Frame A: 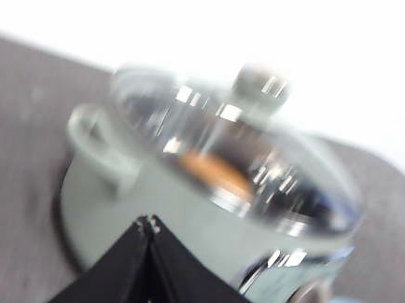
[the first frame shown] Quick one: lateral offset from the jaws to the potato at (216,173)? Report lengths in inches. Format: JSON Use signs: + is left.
{"left_in": -2.3}
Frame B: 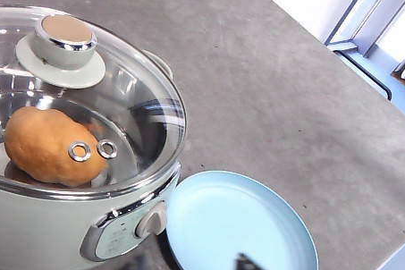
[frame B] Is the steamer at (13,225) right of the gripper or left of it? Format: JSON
{"estimate": "left"}
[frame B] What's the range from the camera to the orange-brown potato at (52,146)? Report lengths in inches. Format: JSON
{"estimate_in": 13.8}
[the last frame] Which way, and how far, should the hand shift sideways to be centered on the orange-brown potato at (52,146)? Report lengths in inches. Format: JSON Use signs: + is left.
{"left_in": 4.7}
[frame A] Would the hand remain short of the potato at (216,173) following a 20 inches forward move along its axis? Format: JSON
{"estimate": false}
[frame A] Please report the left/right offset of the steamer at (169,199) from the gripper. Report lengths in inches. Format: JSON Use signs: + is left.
{"left_in": -0.6}
